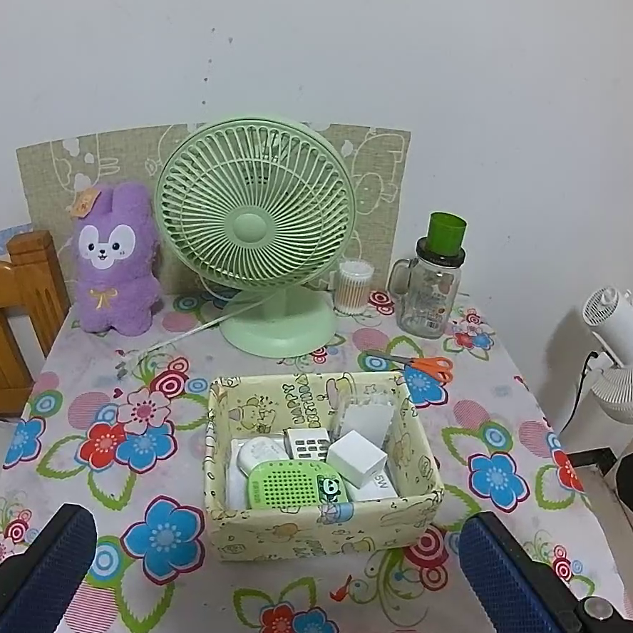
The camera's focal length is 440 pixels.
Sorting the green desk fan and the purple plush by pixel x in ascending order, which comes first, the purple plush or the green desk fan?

the purple plush

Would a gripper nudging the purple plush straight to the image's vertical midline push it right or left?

right

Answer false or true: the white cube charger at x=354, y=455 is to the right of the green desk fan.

true

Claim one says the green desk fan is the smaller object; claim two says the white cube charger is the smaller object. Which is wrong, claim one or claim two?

claim one

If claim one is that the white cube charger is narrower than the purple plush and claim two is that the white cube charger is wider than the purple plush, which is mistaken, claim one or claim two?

claim two

